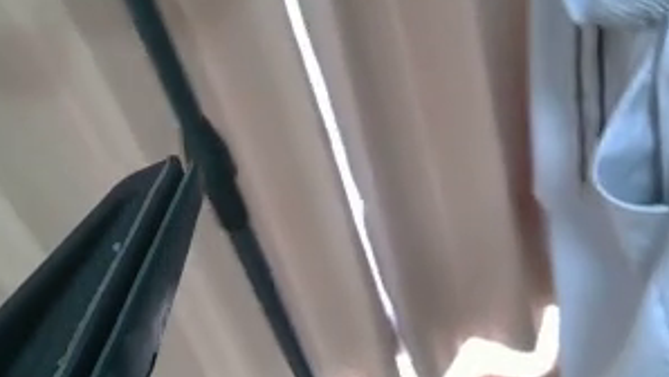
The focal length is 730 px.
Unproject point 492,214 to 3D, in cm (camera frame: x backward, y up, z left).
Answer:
(-107.9, -3.9, -23.6)

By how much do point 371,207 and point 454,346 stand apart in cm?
39.3

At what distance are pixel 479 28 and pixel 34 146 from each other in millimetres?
540

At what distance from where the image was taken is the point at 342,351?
124.5cm

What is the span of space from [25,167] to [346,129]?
385 mm

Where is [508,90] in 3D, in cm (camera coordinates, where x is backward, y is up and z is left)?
(-93.7, 12.7, -22.5)

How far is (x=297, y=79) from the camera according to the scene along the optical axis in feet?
2.901

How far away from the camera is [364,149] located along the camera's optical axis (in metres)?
0.965

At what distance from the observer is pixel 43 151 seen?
89.5 cm

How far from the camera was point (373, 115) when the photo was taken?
0.933m

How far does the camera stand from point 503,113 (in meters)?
0.957

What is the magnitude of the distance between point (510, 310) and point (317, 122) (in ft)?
1.772

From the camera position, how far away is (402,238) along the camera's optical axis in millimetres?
1087

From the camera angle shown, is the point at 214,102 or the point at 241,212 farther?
the point at 214,102

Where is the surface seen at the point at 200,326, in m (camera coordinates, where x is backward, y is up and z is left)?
(-1.154, -0.215, 0.206)

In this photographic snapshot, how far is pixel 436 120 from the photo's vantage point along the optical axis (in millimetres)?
951

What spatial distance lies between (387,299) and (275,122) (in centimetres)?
39.4

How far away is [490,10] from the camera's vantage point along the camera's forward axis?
85.8 cm

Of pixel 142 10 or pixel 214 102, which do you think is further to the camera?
pixel 214 102

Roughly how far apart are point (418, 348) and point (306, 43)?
64.1 centimetres
